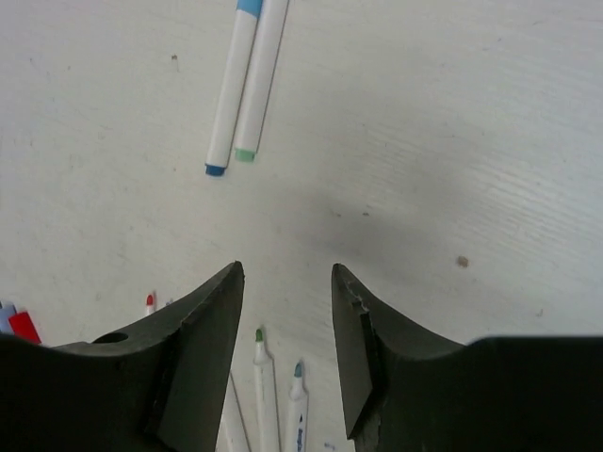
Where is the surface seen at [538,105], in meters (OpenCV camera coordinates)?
(0.110, -0.059, 0.170)

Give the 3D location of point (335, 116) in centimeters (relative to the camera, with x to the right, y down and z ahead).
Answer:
(1.9, -6.3, 20.0)

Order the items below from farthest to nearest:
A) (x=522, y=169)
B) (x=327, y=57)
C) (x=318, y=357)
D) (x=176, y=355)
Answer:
(x=318, y=357) > (x=327, y=57) > (x=522, y=169) > (x=176, y=355)

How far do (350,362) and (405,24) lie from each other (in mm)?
167

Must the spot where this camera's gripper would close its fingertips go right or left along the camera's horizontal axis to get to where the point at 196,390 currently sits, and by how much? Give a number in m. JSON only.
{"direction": "left", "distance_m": 0.019}

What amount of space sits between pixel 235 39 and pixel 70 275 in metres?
0.213

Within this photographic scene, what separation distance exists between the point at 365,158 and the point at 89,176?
19.6 centimetres

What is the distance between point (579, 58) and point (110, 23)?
26.7cm

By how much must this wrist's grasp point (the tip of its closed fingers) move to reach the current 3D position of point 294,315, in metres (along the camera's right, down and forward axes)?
(0.002, 0.035, 0.075)

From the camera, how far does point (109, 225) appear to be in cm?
26.2

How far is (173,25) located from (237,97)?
0.065 m

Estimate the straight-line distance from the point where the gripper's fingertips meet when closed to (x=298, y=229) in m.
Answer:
0.069

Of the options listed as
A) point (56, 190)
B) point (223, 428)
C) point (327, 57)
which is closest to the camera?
point (327, 57)

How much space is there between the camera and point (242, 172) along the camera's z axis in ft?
0.731

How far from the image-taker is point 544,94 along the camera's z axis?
0.168m

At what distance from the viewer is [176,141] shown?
0.770ft

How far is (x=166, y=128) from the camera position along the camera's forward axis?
236 millimetres

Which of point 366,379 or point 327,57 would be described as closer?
point 366,379

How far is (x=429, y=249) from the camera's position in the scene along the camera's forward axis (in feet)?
0.636

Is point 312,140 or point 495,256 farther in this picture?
point 312,140

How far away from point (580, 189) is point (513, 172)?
0.030 meters

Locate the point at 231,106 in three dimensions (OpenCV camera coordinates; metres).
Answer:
(-0.041, -0.073, 0.214)

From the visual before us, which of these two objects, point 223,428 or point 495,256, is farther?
point 223,428

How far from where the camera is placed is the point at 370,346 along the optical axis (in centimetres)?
7.4

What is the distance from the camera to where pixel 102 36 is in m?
0.243

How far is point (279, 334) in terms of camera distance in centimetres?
22.9

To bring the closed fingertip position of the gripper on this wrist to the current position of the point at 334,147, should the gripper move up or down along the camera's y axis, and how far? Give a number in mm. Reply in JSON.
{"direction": "up", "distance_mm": 63}
